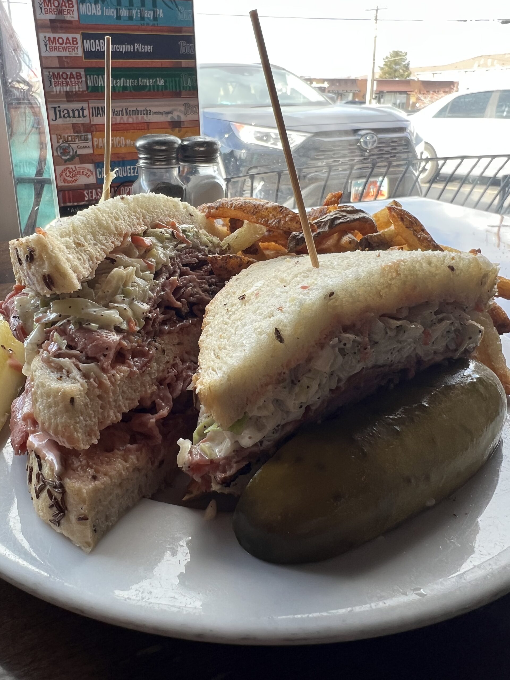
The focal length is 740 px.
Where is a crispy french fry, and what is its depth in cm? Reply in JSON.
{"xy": [254, 213], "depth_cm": 35.7}
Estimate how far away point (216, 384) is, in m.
0.260
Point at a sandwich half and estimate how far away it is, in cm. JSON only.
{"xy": [322, 346], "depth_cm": 27.2}
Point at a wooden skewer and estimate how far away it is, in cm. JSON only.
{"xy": [284, 138], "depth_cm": 28.7}
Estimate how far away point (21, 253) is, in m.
0.309
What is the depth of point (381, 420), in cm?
27.0
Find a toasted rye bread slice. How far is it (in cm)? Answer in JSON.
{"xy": [314, 312], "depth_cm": 27.1}
